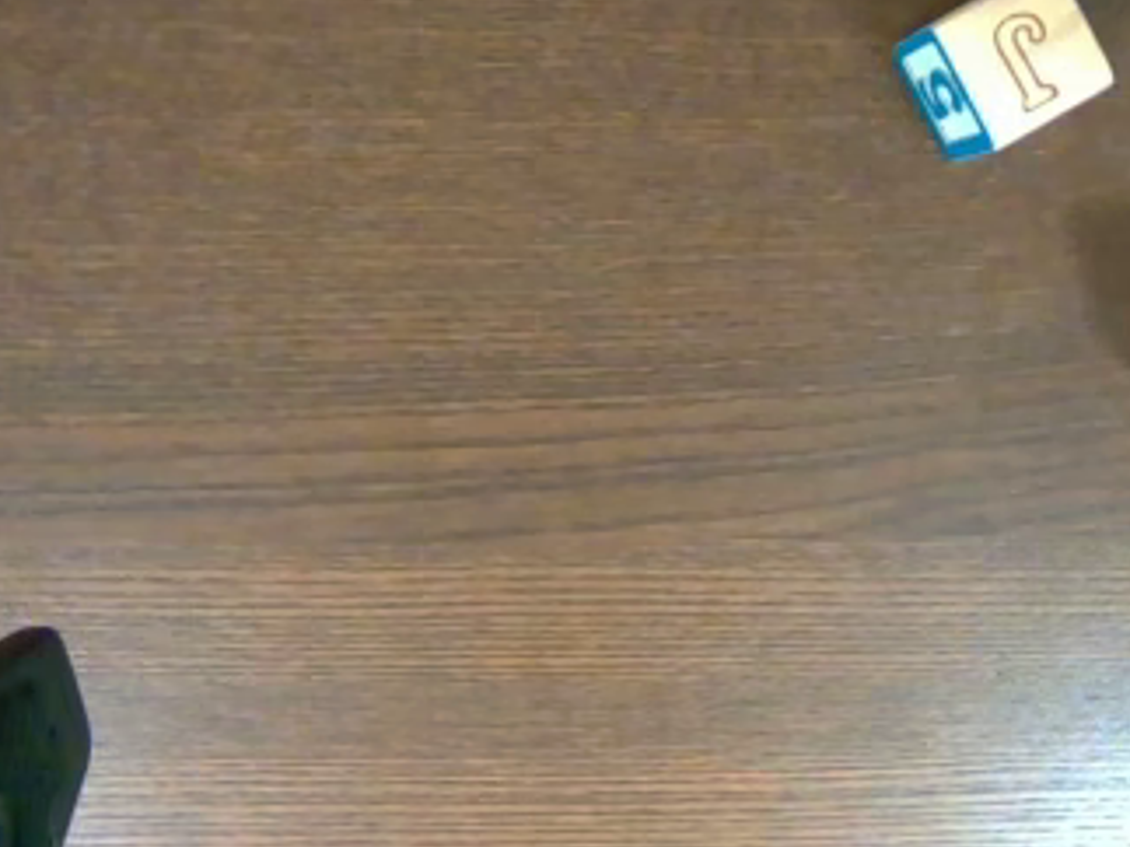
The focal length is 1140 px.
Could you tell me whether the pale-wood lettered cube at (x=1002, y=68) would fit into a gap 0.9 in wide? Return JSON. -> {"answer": false}
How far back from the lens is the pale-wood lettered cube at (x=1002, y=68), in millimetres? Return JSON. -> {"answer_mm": 238}
